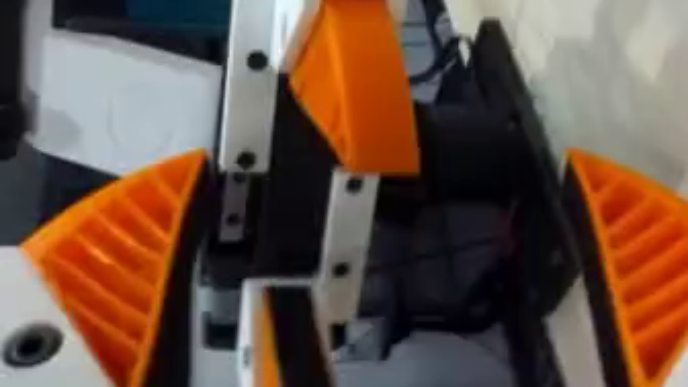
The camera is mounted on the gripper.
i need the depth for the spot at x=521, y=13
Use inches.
~18.9 inches

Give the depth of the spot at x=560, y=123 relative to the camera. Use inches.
~17.0 inches

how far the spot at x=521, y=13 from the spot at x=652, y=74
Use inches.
~6.1 inches

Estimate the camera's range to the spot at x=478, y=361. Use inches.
~83.0 inches

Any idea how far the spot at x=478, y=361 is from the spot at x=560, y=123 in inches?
~69.6 inches

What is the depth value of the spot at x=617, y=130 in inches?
~14.6 inches

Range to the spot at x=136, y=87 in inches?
~12.6 inches

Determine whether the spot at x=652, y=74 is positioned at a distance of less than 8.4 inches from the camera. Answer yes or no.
no

